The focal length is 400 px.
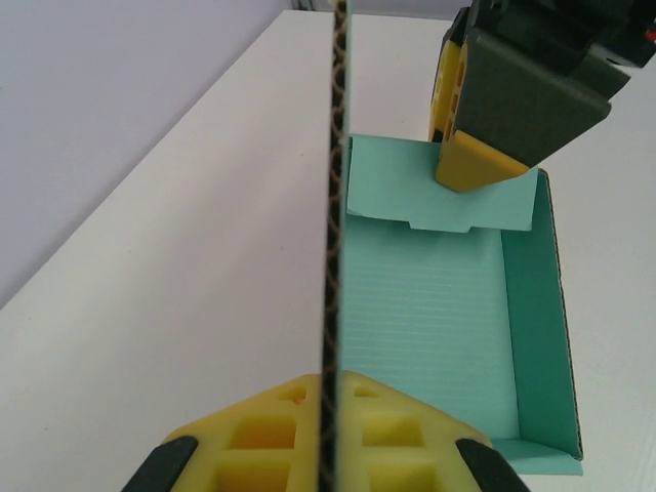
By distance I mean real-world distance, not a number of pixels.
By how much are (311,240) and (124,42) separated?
1.135 ft

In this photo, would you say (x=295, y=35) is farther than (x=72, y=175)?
Yes

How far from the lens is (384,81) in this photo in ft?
1.815

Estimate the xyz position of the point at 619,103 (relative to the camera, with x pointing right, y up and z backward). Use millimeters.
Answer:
(326, 158, -440)

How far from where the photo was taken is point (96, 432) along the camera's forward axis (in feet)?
1.176

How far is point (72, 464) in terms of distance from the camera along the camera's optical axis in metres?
0.347

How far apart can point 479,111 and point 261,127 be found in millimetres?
435

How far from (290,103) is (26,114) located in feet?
1.029

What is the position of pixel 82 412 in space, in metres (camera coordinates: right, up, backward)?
(-0.226, -0.156, -0.372)

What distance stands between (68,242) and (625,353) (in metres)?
0.600

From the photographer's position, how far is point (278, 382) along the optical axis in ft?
1.144

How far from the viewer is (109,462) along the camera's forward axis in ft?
1.118

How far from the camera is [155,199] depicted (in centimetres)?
51.9

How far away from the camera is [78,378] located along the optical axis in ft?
1.290

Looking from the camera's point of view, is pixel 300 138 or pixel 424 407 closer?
pixel 424 407

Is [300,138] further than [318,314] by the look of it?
Yes

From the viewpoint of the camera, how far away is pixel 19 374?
41.1cm

